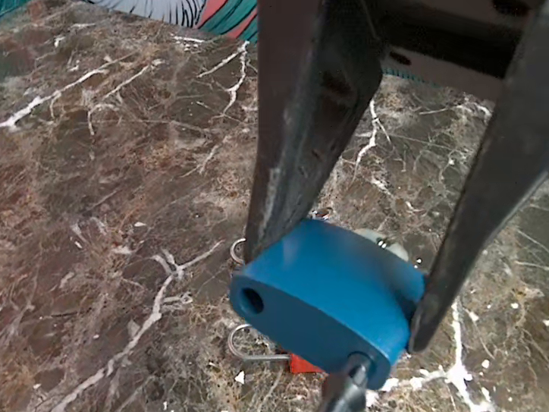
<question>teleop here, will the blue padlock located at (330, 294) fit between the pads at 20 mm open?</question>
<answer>No.</answer>
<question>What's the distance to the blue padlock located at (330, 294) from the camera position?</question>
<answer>Looks like 0.122 m.</answer>
